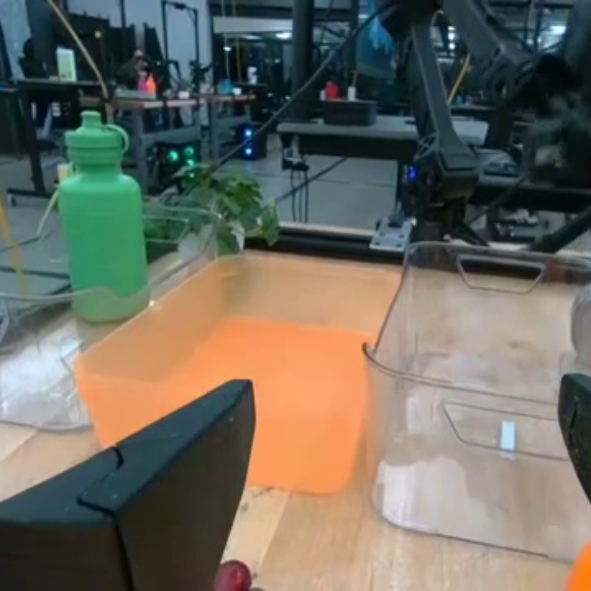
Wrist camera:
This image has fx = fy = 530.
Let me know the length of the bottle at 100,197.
Approximately 19.7 cm.
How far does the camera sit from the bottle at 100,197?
Roughly 47.9 cm from the viewpoint.
